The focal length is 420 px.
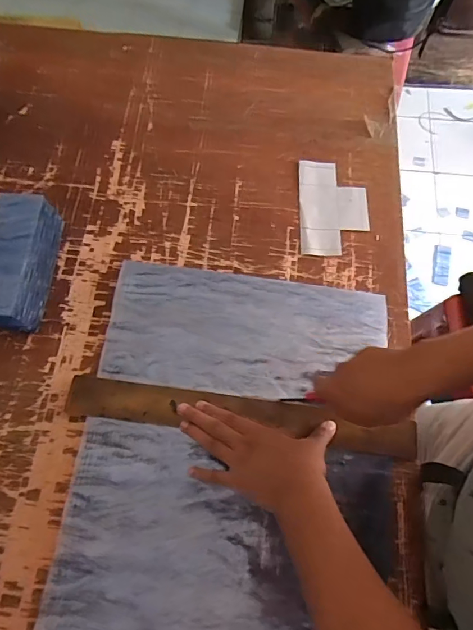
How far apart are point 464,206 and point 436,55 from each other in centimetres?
95.9

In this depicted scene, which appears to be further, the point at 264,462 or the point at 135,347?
the point at 135,347

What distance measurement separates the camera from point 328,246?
628 mm

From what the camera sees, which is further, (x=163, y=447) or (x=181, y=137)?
(x=181, y=137)

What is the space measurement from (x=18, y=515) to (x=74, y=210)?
41.9 cm

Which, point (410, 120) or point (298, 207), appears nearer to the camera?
point (298, 207)

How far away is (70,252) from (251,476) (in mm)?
402

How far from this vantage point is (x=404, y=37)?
50.70 inches

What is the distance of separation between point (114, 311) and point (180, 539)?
0.970 feet

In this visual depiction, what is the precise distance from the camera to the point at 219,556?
18.79 inches

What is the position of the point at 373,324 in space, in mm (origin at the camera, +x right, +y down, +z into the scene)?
(191, 13, 581)

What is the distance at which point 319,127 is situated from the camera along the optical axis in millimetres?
707

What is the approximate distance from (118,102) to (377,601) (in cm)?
76.9

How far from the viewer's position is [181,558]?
18.72 inches

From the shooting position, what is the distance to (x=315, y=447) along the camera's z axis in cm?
45.8

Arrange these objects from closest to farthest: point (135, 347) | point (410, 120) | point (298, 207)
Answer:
point (135, 347) < point (298, 207) < point (410, 120)

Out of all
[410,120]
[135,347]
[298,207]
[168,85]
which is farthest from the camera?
[410,120]

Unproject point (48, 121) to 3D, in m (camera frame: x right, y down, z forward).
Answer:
(-0.315, -0.325, 0.699)

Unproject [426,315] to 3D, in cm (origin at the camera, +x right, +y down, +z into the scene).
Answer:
(47.0, 0.1, 103.2)

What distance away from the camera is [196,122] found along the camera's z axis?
70.6cm

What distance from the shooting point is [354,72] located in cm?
75.1

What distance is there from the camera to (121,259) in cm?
60.8

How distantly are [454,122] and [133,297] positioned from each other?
6.456ft
